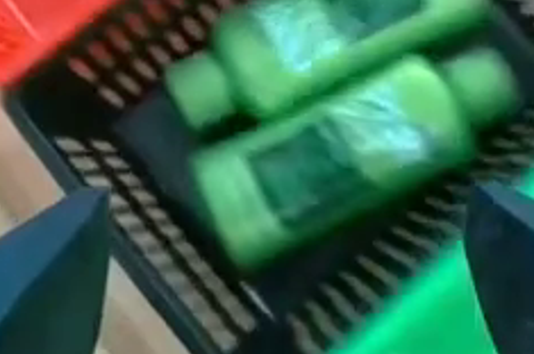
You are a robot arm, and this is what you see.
As far as I can tell, the bright green bottle at x=326, y=162 is 8.5 in from the camera.
The bright green bottle at x=326, y=162 measures 1.4 in across.
A ruler laid along the bright green bottle at x=326, y=162 would read about 3.9 in.
